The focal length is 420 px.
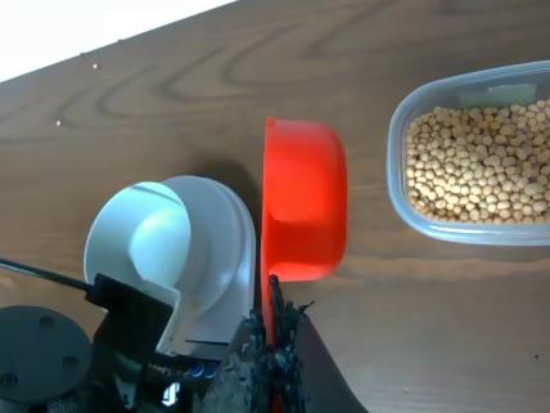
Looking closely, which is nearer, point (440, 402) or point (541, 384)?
point (541, 384)

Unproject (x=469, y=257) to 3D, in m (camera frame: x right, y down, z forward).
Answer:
(0.151, 0.040, 0.328)

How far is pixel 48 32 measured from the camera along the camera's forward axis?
580 millimetres

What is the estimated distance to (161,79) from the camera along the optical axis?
532 millimetres

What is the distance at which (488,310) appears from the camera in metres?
0.313

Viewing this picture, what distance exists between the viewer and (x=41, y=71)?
25.90 inches

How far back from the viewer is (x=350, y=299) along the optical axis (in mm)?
357

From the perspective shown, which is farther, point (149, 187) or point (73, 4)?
point (73, 4)

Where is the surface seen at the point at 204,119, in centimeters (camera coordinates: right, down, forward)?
(-8.1, -10.1, 48.1)

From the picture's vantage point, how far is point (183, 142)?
486 mm

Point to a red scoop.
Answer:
[306,205]

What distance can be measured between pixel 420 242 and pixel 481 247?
4.5 cm

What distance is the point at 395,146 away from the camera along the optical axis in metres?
0.303

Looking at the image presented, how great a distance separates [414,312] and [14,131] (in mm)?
637

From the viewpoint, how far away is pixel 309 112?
42.6cm

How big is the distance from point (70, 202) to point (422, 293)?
443 millimetres

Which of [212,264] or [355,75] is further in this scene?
[355,75]

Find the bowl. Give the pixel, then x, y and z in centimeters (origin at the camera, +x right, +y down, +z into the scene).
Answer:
(166,248), at (-10.5, 4.1, 40.2)

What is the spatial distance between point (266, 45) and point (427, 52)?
0.178 meters
